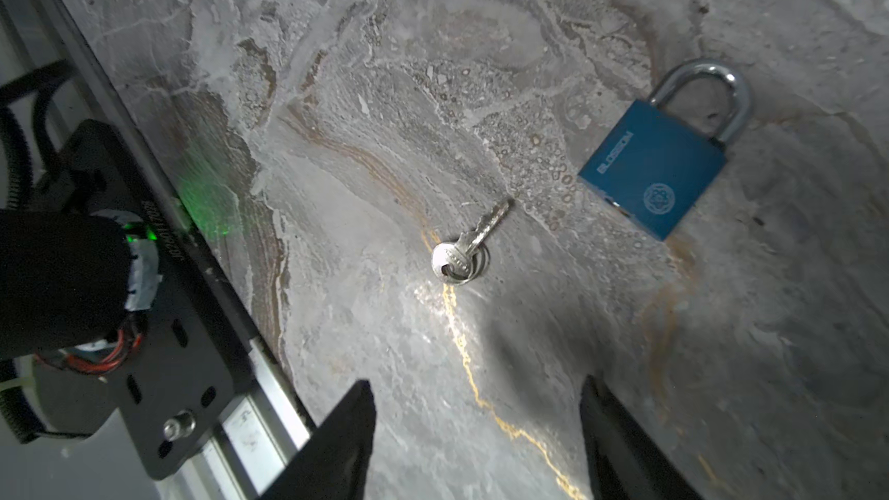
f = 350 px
(1) Give an estimate of the overall length of the blue padlock. In mm, please. Roughly is fine.
Solution: Looks like 65 millimetres.
(2) Give me the range from the camera to the blue padlock. In mm, please. Roughly is fine.
Solution: 122 millimetres, roughly.
(3) Find the depth of the key. In mm, please. Roughly is fine.
Solution: Approximately 152 millimetres.
